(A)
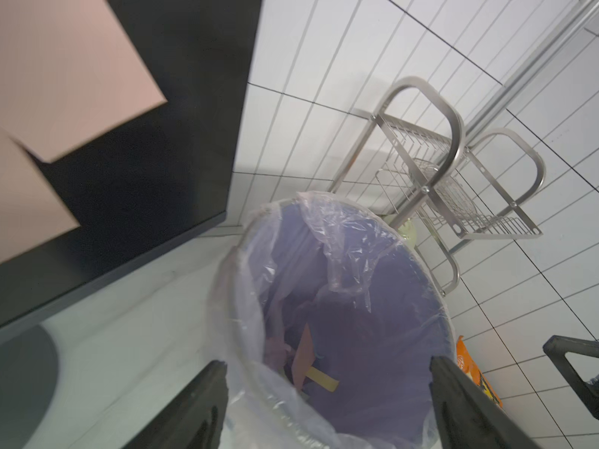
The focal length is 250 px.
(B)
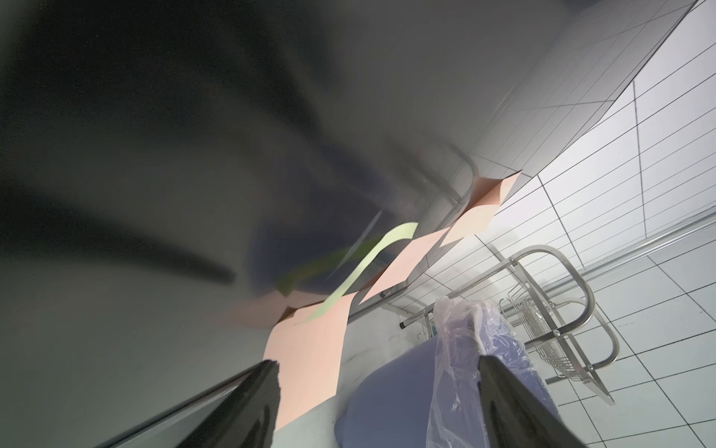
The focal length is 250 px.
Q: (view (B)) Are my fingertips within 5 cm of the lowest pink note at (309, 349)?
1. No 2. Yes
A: 1
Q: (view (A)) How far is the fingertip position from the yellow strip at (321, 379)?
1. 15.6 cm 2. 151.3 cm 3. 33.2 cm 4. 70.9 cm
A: 3
